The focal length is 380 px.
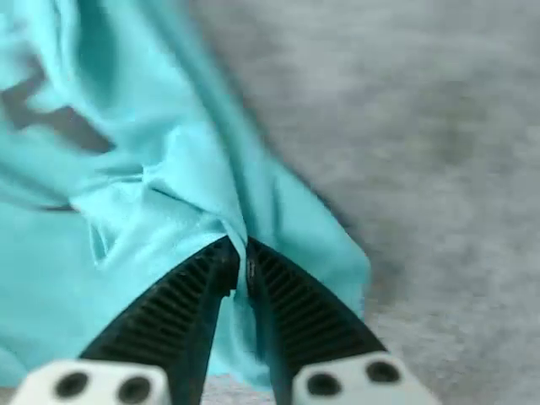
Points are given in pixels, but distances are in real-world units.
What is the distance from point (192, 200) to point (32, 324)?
0.367 ft

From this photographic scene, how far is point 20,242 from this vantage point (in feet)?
0.53

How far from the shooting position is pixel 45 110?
134mm

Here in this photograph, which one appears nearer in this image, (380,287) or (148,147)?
(148,147)

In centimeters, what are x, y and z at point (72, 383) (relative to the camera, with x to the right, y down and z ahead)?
(-3.7, 3.6, 7.4)

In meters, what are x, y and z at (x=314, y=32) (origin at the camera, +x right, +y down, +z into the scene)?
(0.015, -0.052, 0.122)

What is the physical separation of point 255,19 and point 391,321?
151 mm

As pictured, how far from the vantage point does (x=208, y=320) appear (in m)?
0.10

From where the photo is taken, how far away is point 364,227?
0.527ft

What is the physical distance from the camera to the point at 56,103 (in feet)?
0.43

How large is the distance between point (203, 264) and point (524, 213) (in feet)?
0.42

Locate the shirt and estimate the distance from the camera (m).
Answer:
[127, 169], 0.142 m

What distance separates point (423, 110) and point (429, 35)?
0.02 meters

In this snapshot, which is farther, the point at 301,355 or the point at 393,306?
the point at 393,306

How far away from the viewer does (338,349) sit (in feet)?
0.28

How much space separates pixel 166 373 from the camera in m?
0.08

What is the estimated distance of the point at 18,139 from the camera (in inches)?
5.50

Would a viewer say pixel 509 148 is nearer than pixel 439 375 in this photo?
Yes
